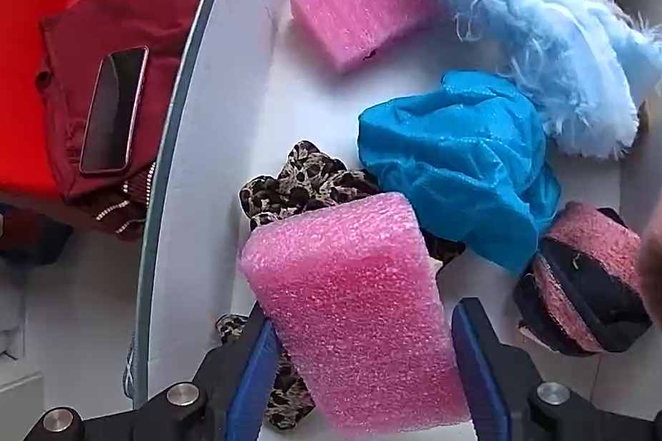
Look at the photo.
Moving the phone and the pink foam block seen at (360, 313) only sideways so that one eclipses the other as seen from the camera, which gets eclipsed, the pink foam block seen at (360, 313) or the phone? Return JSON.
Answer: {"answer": "the phone"}
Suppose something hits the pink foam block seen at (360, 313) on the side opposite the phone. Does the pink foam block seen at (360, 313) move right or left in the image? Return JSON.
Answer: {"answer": "left"}
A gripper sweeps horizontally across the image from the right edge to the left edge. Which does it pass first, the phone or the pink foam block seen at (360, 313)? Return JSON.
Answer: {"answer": "the pink foam block"}
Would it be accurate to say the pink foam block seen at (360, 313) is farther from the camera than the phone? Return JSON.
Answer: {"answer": "no"}
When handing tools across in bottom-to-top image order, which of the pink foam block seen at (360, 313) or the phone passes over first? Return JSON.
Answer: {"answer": "the pink foam block"}
